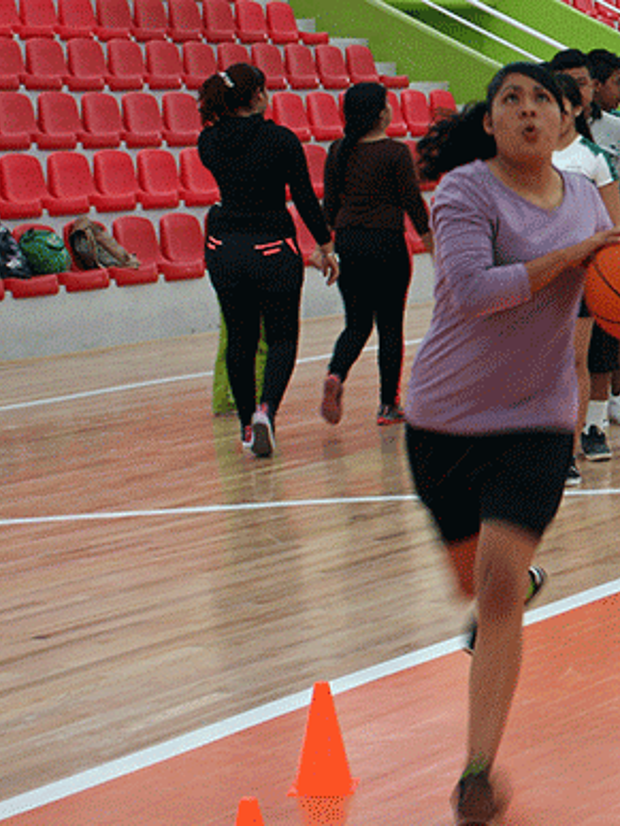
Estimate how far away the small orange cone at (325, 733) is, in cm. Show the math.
Edge pixels: (326, 681), (300, 798)
True span ≈ 24.2 cm
Span in pixels = √((326 − 300)² + (798 − 681)²) = 120 px
Focal length ≈ 1620 px
Depth = focal length × true span ÷ span in pixels = 1620 × 24.2 ÷ 120 = 326.7 cm
